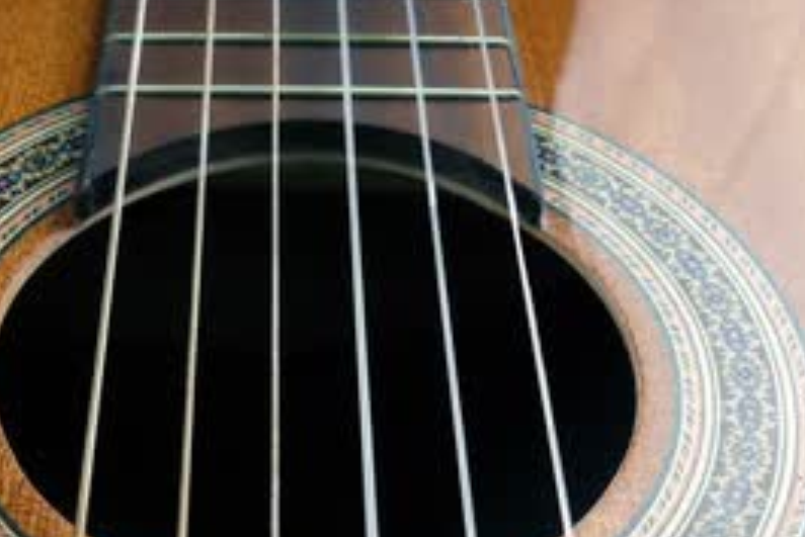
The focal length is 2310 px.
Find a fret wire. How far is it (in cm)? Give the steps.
Position in the image: (317, 92)
Edges: (101, 89), (520, 95)
Apparent size = √((520 − 101)² + (95 − 89)²) = 419 px
Physical size ≈ 5.9 cm
Depth = focal length × physical size ÷ apparent size = 2310 × 5.9 ÷ 419 = 32.5 cm
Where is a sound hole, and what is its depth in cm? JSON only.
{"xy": [311, 386], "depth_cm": 34.8}
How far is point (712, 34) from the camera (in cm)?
34.2
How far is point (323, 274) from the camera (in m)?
0.350
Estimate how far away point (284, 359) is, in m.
0.353
